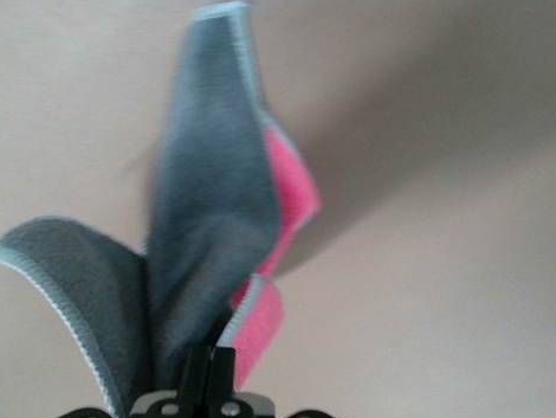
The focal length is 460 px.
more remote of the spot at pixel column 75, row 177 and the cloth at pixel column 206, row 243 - the spot at pixel column 75, row 177
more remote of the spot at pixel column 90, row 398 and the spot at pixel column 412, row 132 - the spot at pixel column 90, row 398
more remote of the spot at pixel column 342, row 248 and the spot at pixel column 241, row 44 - the spot at pixel column 342, row 248
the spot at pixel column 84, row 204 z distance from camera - 26.8 centimetres
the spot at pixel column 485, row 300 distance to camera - 30.5 centimetres
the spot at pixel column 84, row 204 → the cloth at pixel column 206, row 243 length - 9.8 centimetres
